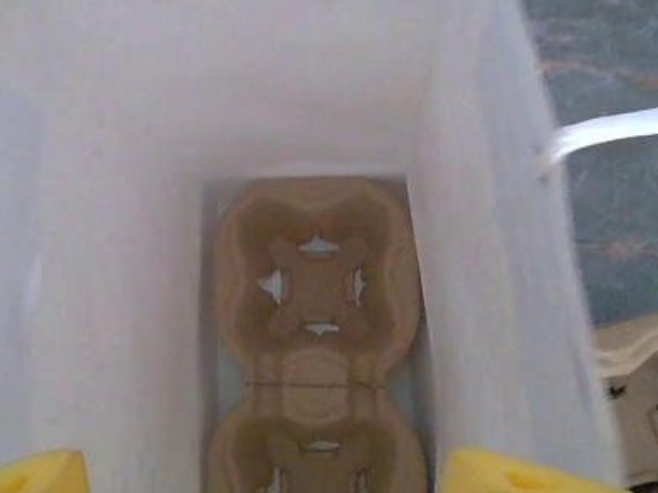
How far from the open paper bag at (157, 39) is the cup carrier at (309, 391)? I get 195 millimetres.
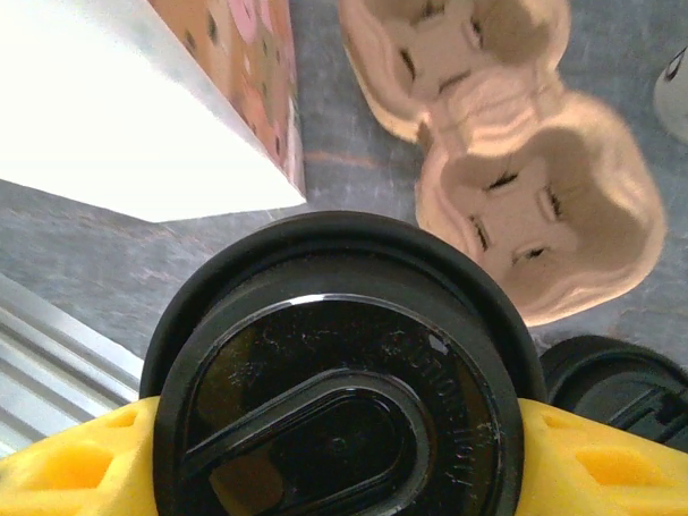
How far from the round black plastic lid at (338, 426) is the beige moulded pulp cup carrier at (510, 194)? I get 204 millimetres.
